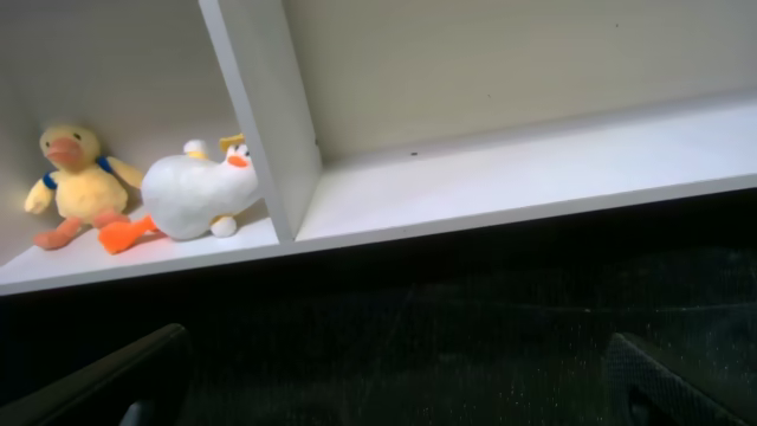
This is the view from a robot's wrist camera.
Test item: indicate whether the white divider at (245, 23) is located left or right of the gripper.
left

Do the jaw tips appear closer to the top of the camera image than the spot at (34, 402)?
yes

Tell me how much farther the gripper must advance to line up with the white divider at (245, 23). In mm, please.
about 243 millimetres

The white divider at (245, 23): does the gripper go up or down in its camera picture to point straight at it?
up

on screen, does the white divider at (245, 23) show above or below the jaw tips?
above

